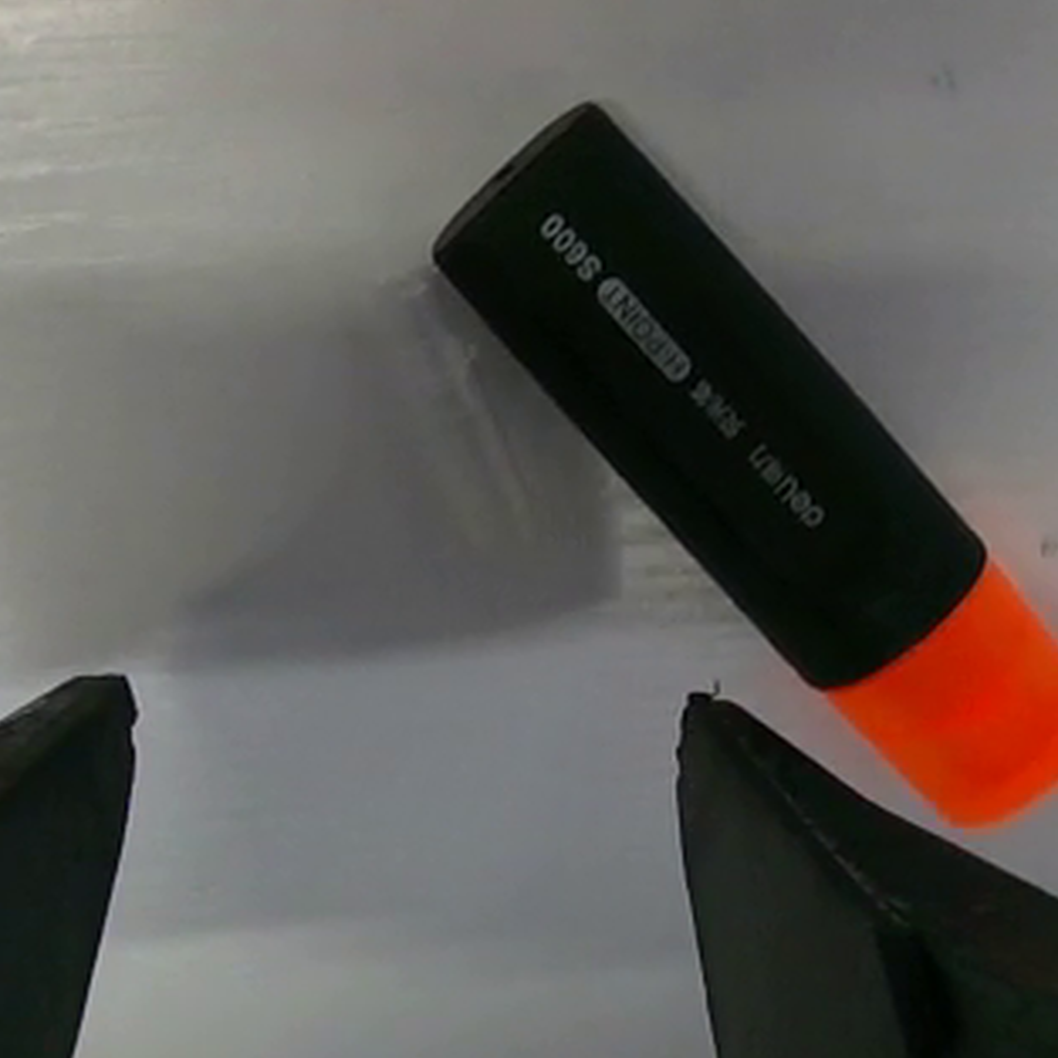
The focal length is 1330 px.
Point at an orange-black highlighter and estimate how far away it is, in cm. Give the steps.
Position in the image: (579, 255)
Edge pixels: (694, 553), (863, 402)
Apparent size = sqrt((863 - 694)**2 + (553 - 402)**2) = 227 px
Physical size ~ 2.6 cm
Distance = focal length * physical size / apparent size = 1330 * 2.6 / 227 = 15.2 cm
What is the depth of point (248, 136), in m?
0.143
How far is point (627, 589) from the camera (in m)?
0.170
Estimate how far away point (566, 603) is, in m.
0.170
